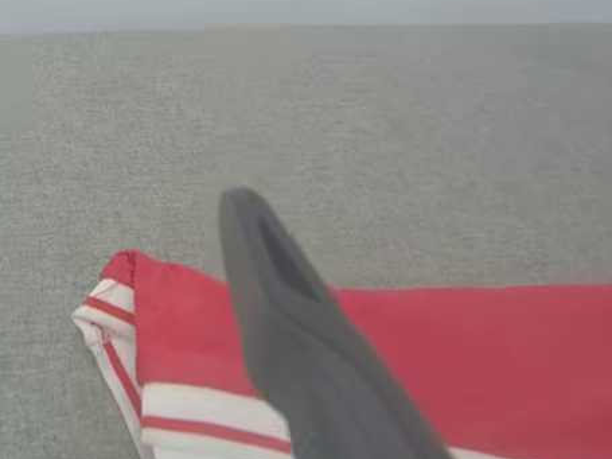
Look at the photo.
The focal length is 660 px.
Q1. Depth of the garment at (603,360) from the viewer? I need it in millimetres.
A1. 286 mm

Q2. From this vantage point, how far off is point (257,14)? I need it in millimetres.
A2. 635 mm

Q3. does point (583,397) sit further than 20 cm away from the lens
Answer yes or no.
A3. yes

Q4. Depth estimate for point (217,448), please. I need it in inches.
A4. 8.3 in

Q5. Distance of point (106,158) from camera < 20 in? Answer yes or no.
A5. yes

